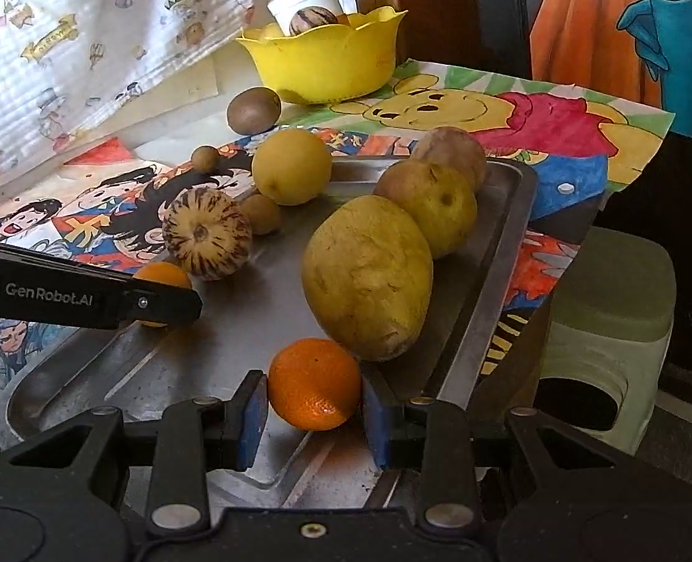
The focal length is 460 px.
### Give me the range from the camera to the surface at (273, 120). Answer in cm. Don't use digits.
Forty-seven centimetres.

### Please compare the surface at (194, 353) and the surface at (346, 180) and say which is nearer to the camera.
The surface at (194, 353).

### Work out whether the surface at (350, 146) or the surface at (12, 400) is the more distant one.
The surface at (350, 146).

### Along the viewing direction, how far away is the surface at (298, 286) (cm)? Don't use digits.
Twenty-five centimetres.

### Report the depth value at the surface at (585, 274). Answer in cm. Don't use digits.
Sixty-one centimetres.

